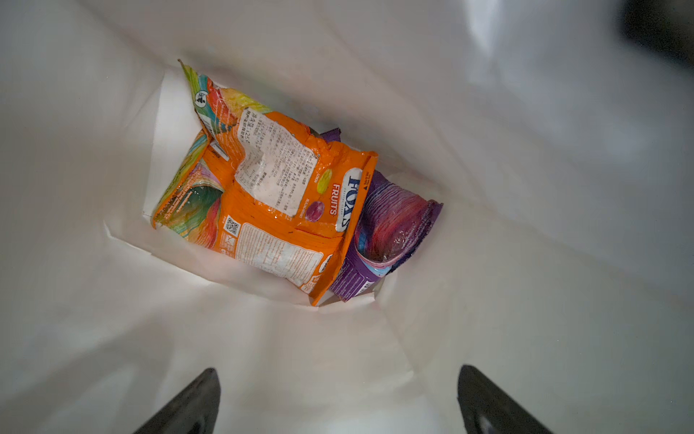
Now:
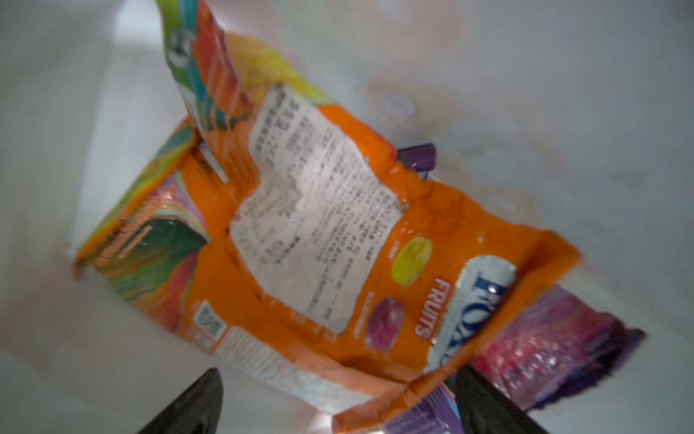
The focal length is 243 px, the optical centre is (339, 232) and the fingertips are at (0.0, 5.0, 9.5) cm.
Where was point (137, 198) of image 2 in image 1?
[183, 176]
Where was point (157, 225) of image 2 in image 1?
[195, 190]
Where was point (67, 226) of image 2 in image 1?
[141, 203]
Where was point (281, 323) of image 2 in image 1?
[265, 214]
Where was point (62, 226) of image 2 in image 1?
[139, 202]
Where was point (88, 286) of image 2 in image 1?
[159, 234]
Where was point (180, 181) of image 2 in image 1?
[204, 164]
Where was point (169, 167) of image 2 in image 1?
[198, 157]
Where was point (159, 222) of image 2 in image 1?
[195, 188]
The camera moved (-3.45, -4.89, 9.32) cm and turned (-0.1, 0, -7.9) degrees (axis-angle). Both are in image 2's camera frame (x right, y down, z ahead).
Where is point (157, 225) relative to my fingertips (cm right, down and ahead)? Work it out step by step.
Same point in image 1: (195, 190)
Lens distortion: small
Without the rotation = (195, 190) rotated by (0.1, 0, 7.9) degrees = (202, 170)
Disparity in y = 170 - 225 = -55 px
Pixels from centre = 170 - 232 = -62 px
Depth = (focal length * move down - pixels from centre * move ahead) / disparity = (243 * (-4.89) - (-62) * 9.32) / (-55) = (-1188.27 - (-577.84)) / (-55) = -610.43 / (-55) = 11.1 cm
Right of the camera = (x - centre x) * depth / focal length = (157 - 339) * 11.1 / 243 = -8.3 cm
Down from the camera = (y - centre y) * depth / focal length = (225 - 232) * 11.1 / 243 = -0.3 cm
From the fingertips = (right, down, depth) - fingertips = (-8.3, -0.3, 11.1) - (0.0, 5.0, 9.5) = (-8.3, -5.3, 1.6) cm
Is that point where the fingertips would close? no
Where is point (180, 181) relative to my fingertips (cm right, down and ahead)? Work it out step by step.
Same point in image 1: (204, 164)
Lens distortion: small, but non-square pixels can throw off triangulation
Depth ~ 11.1 cm
Right of the camera = (x - centre x) * depth / focal length = (180 - 339) * 11.1 / 243 = -7.3 cm
Down from the camera = (y - centre y) * depth / focal length = (181 - 232) * 11.1 / 243 = -2.3 cm
From the fingertips = (right, down, depth) - fingertips = (-7.3, -2.3, 11.1) - (0.0, 5.0, 9.5) = (-7.3, -7.3, 1.6) cm
Is that point where the fingertips would close? no
